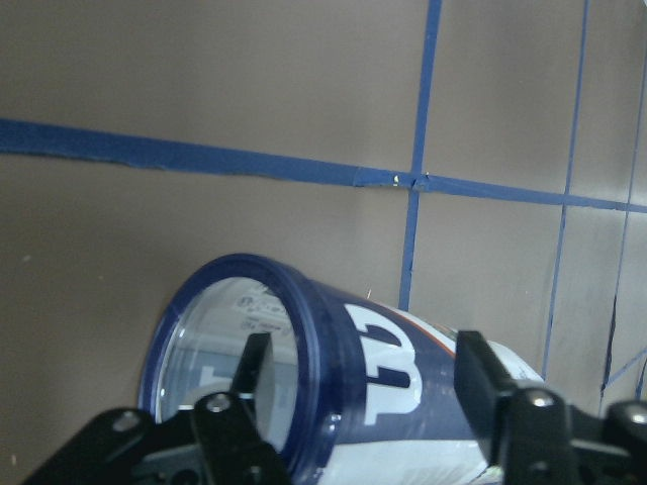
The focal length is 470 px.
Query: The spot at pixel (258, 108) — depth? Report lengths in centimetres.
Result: Approx. 18.6 cm.
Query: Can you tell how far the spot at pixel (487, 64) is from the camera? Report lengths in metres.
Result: Approx. 0.309 m.
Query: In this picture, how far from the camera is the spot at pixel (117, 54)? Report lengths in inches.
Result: Approx. 5.8 in.
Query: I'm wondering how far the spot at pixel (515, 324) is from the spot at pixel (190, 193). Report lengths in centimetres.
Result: Approx. 31.0 cm.
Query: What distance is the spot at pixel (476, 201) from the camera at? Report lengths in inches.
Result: Approx. 12.5 in.
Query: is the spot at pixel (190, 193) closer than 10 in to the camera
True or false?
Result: True.
